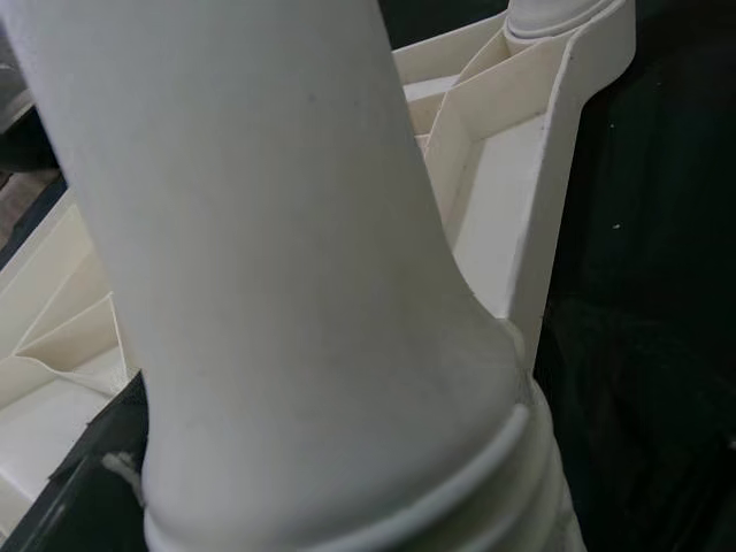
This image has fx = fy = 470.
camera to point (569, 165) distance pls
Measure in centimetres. The z-distance from the camera to point (569, 165) is 14.6cm.
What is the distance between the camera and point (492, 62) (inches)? Seen from the camera, point (492, 62) lies at a depth of 7.7in.
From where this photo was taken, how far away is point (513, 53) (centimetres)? Point (513, 53) has a depth from the camera of 19.3cm.
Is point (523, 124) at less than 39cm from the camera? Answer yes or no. yes
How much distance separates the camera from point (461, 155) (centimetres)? The distance between the lens and point (461, 155) is 19.0cm.
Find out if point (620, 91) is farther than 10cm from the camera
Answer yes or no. yes
